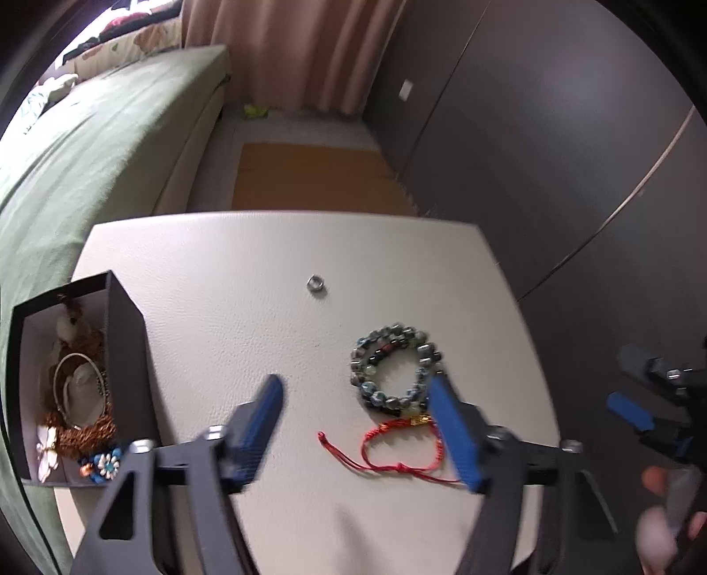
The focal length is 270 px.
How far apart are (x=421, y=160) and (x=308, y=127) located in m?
0.675

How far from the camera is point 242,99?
1053 mm

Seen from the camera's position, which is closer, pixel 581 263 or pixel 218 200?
pixel 581 263

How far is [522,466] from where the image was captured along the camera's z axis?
5.5 cm

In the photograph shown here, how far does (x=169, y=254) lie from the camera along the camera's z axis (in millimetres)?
185

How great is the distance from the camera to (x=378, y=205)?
97.7cm

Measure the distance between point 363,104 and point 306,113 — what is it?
33.5cm

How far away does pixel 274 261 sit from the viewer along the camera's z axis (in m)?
0.210

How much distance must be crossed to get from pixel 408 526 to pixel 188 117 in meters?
0.879

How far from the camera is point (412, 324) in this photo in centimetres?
21.5

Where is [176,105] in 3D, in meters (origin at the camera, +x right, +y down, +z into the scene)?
(-0.406, -0.456, 0.384)

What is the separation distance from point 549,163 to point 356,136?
1071 mm

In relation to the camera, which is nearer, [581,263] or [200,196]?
[581,263]

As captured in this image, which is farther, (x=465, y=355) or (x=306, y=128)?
(x=306, y=128)

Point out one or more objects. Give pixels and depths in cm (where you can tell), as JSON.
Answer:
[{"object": "red cord bracelet", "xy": [398, 447]}, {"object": "dark beaded bracelet", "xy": [391, 367]}, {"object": "small silver ring", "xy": [316, 284]}, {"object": "green-covered bed", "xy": [89, 146]}, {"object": "white table", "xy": [212, 274], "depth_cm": 18.9}, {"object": "black box", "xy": [128, 354], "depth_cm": 11.3}]

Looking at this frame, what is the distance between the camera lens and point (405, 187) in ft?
3.469

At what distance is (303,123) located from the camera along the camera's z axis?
119.8cm

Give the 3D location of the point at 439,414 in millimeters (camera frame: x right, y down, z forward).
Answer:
(31, 40, 94)
